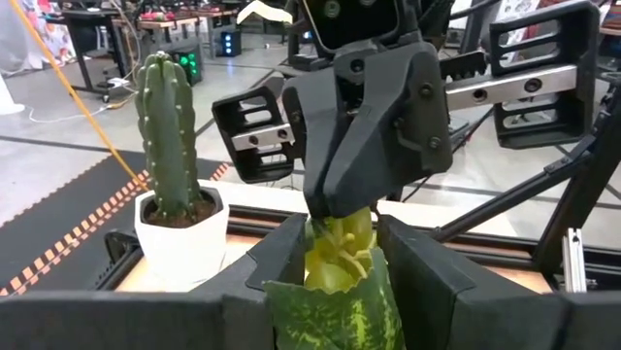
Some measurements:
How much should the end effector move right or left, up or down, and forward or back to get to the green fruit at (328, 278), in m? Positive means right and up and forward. (-0.005, -0.010, -0.013)
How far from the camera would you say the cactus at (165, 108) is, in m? 0.363
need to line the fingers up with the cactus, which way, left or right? left
